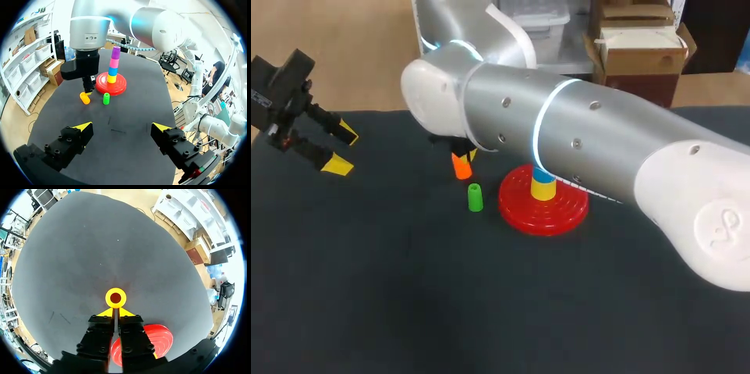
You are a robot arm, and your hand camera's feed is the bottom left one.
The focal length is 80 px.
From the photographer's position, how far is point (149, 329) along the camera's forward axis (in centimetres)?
14.1

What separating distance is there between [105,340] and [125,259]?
0.14 meters

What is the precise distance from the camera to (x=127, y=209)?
16.0 centimetres

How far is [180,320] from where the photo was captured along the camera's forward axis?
157mm

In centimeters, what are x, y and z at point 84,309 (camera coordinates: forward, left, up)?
(15.1, 7.3, -6.4)

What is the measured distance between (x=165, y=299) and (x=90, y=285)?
163mm

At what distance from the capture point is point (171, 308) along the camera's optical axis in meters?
0.16

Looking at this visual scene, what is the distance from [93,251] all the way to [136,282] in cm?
10.9

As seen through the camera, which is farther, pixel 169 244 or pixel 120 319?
pixel 169 244

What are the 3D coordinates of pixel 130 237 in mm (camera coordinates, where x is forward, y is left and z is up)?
(159, -26, 90)

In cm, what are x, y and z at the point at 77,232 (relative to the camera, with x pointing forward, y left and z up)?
(15.4, 9.9, 11.2)

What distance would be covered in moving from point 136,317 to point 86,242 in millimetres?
171

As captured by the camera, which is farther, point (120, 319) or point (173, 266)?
point (173, 266)

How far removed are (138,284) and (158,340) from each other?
140 millimetres

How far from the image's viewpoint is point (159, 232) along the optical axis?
0.16 meters

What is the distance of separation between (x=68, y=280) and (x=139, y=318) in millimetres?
154

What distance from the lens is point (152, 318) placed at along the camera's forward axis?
155 mm

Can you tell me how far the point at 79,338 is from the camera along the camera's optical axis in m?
0.15

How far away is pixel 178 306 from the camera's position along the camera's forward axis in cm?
15.8

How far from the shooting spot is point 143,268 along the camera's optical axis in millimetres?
157

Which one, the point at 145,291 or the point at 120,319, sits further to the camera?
the point at 145,291
